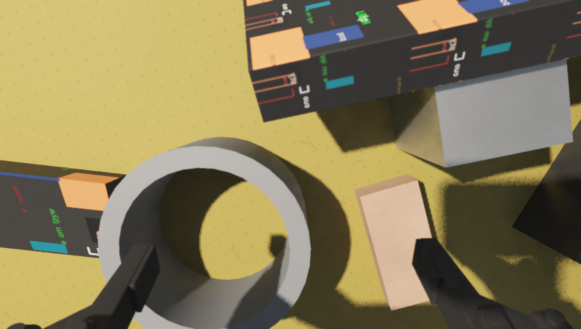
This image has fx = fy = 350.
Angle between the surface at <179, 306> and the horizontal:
90°
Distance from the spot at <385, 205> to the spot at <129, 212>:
4.9 inches
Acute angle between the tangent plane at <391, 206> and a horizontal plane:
0°
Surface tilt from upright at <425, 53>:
52°
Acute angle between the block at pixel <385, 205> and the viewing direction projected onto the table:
18°
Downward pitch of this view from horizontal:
81°
